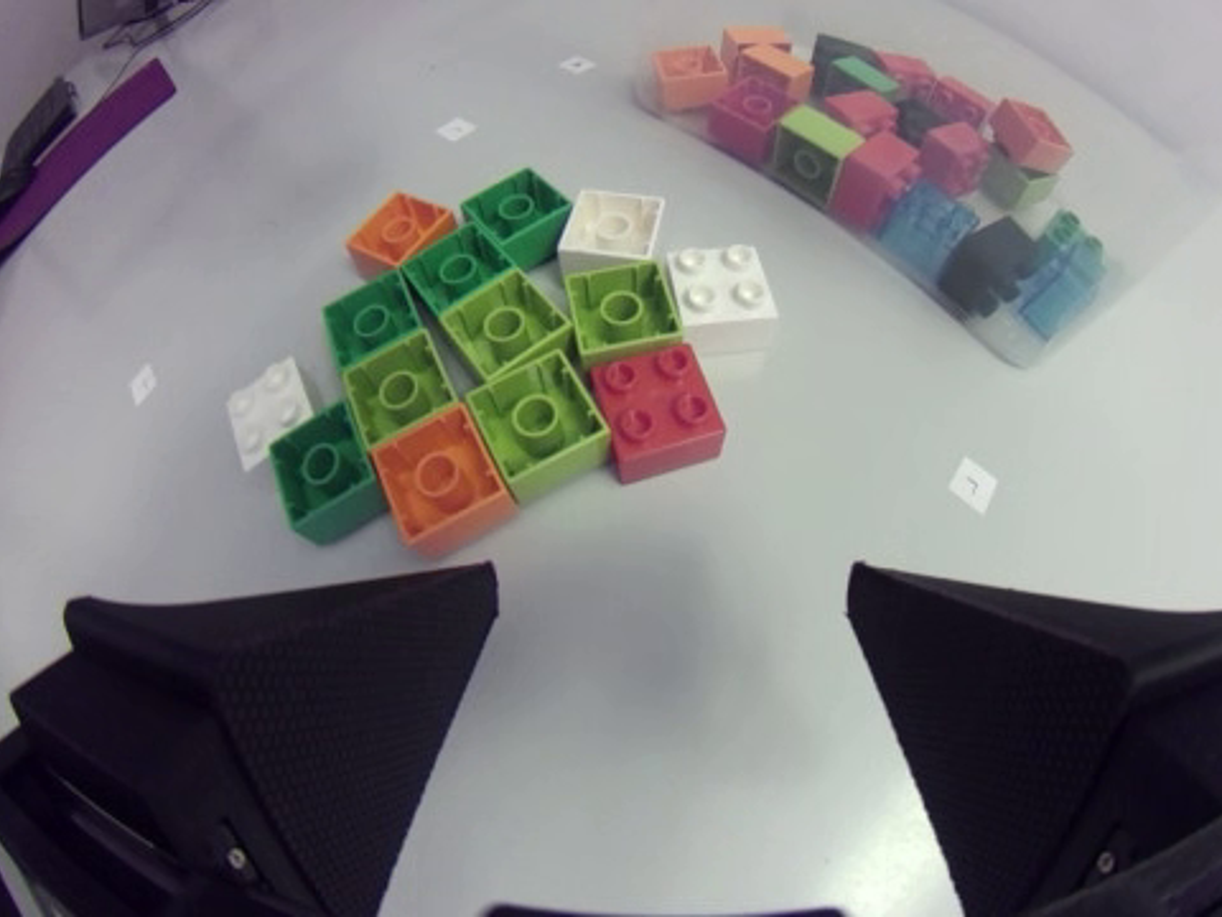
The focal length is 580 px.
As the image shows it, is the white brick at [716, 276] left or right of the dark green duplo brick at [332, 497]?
right
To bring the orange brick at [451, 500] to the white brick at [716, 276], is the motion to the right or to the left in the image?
right
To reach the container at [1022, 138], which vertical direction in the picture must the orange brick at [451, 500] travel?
up
